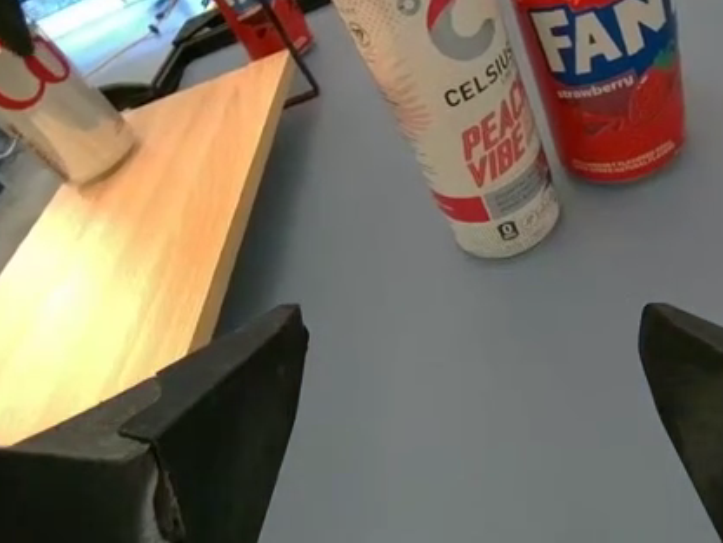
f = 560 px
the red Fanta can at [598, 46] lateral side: right
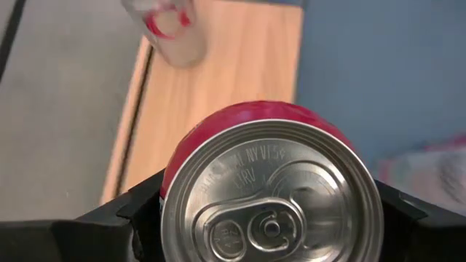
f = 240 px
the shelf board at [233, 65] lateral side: left
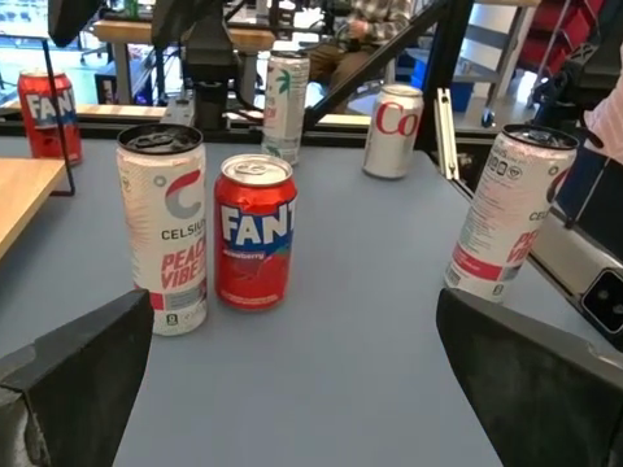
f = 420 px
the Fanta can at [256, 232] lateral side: left
